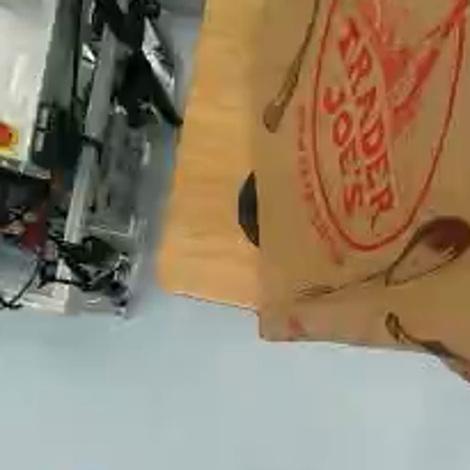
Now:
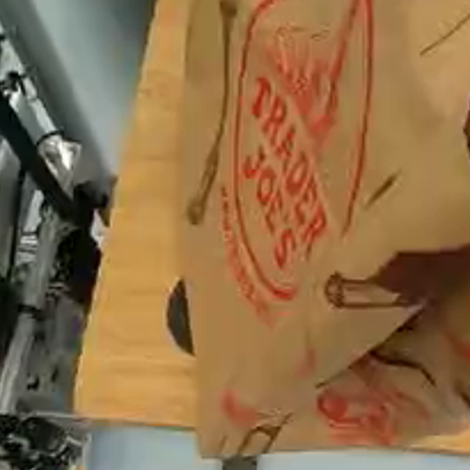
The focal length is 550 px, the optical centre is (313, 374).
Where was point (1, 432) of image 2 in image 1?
[73, 260]
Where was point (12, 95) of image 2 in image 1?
out of view
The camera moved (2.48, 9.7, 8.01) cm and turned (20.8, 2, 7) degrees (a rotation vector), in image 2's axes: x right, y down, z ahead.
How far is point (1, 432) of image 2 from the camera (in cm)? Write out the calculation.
In image 1: (73, 260)
Lens distortion: small
Corrected for the turn = (73, 260) rotated by (-20.8, -2, -7) degrees = (49, 493)
Disparity in y = 493 - 432 = 61 px
Pixels from centre = 493 - 374 = 119 px
Depth = (focal length * move down - pixels from centre * move ahead) / disparity = (550 * 9.7 - 119 * 8.01) / 61 = (5335 - 953.19) / 61 = 4381.81 / 61 = 71.8 cm
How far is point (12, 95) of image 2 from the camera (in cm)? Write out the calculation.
In image 1: out of view, so can't triangulate
Depth ~ 74.3 cm
